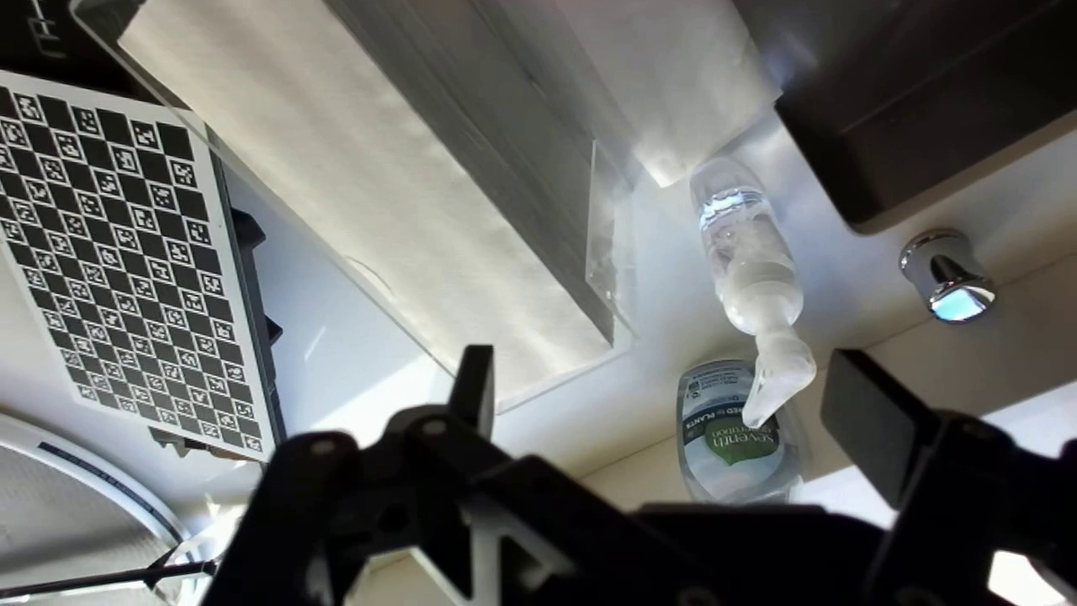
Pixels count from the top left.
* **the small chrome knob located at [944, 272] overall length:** 2.7 inches
